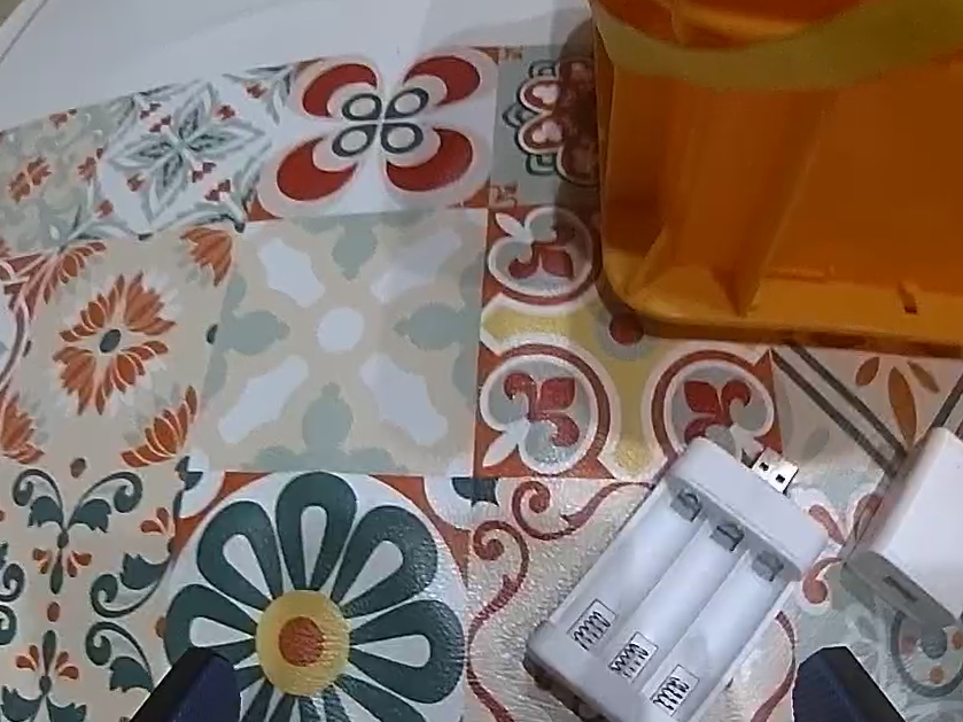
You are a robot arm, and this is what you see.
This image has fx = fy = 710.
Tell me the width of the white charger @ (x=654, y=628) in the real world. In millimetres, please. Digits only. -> 47
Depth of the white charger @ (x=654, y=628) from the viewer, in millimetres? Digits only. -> 177
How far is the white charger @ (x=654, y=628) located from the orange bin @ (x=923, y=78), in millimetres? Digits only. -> 146
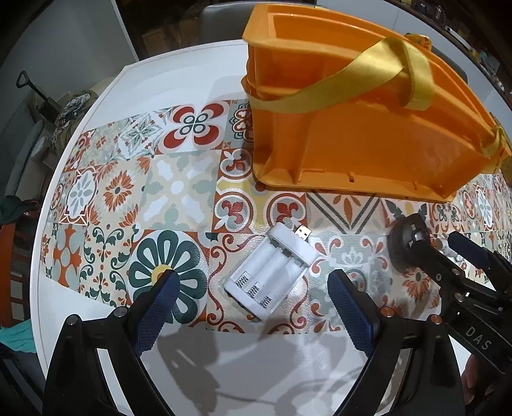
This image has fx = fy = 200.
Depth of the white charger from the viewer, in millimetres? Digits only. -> 166
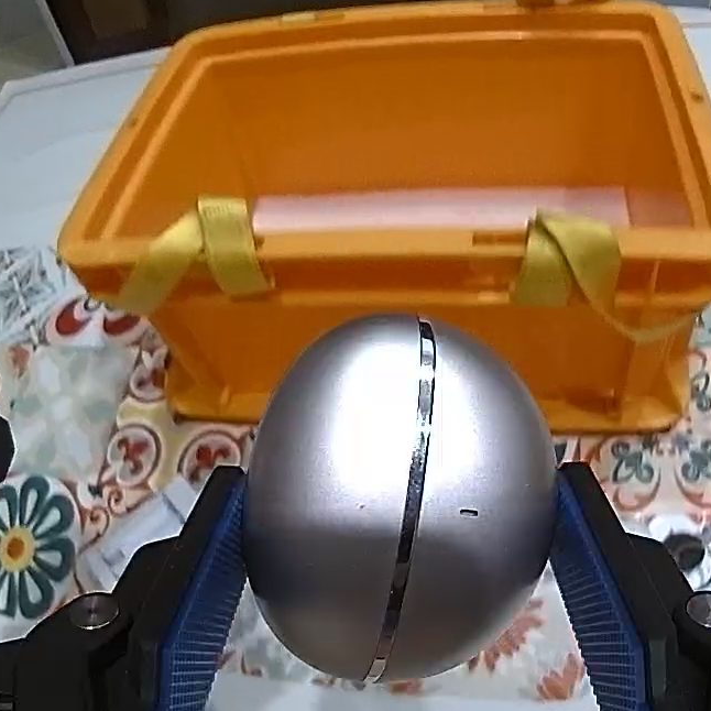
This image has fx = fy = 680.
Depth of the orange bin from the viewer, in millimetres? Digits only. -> 450
